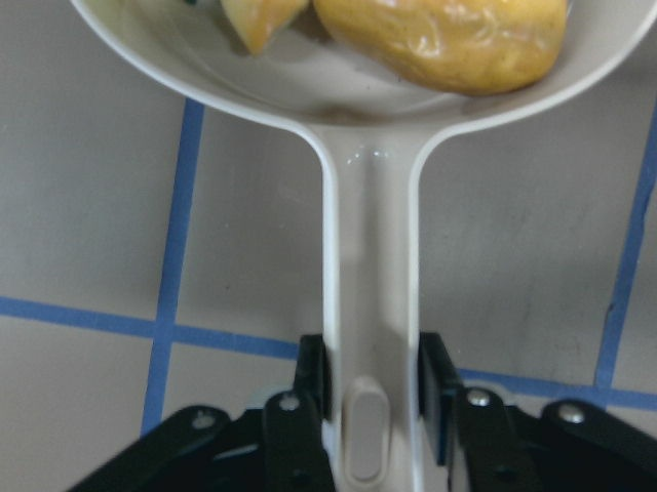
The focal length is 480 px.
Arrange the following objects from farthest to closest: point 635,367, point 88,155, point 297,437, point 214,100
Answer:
point 635,367
point 88,155
point 214,100
point 297,437

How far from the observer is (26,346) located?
245mm

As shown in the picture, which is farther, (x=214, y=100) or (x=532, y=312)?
(x=532, y=312)

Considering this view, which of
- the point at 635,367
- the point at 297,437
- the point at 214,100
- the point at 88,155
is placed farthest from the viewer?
the point at 635,367

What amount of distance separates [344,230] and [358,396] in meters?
0.051

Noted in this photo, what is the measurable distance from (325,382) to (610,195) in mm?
195

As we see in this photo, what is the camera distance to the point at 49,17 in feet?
0.762

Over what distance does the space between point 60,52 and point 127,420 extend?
0.621 ft

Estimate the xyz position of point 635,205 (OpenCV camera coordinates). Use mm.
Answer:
(159, -21, 254)

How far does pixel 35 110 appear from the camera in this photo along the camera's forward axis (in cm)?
23.6

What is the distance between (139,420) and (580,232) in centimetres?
25.3

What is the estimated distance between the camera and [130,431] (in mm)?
251

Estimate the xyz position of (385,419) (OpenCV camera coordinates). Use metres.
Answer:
(0.015, 0.054, 0.147)

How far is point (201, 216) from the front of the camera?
24.4 centimetres

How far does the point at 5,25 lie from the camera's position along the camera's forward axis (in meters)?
0.232

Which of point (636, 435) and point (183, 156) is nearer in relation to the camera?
point (636, 435)

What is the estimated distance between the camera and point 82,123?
238 millimetres

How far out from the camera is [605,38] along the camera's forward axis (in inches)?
6.34

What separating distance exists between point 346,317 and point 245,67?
0.105 metres

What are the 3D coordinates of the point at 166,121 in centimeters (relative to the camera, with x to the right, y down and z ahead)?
(-8.5, -6.2, 23.9)

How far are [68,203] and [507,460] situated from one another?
0.234 m

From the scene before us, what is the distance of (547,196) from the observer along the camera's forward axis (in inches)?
9.90

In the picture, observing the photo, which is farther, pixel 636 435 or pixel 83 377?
pixel 83 377
